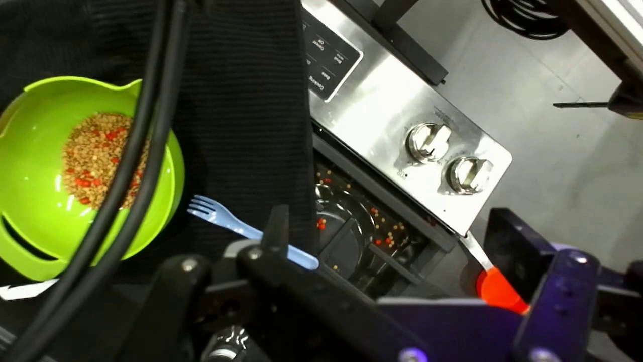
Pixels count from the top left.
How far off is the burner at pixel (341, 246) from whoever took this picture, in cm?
Somewhere near 49.7 centimeters.
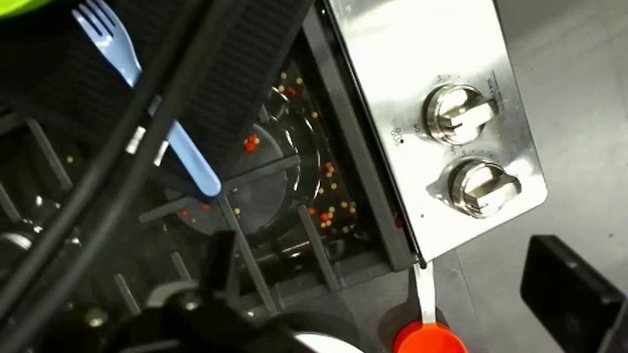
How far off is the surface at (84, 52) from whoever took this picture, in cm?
Somewhere near 40.1 centimeters.
